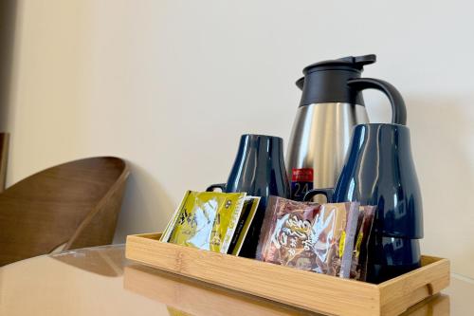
Input: Determine whether the blue ceramic mug at pixel (257, 178) is wider than 0.1 metres.
A. No B. Yes
Output: A
Input: From the blue ceramic mug at pixel (257, 178), how far is the stainless steel thermal carafe at pixel (326, 121)?
A. 0.101 metres B. 0.025 metres C. 0.204 metres D. 0.050 metres
Output: A
Input: Could you tell me how long the blue ceramic mug at pixel (257, 178) is in the real world?
A. 0.128 metres B. 0.077 metres C. 0.046 metres D. 0.028 metres
Output: A
Input: What's the grasp width for the tea bag packet at pixel (206, 220)?
A. 0.662 metres B. 0.310 metres C. 0.068 metres D. 0.145 metres
Output: C
Input: Of the two, the stainless steel thermal carafe and the brown coffee packet at pixel (335, 238), which one is farther back?
A. the brown coffee packet B. the stainless steel thermal carafe
Output: B
Input: distance camera the tea bag packet at pixel (206, 220)
A. 0.341 metres B. 0.205 metres C. 0.568 metres
Output: C
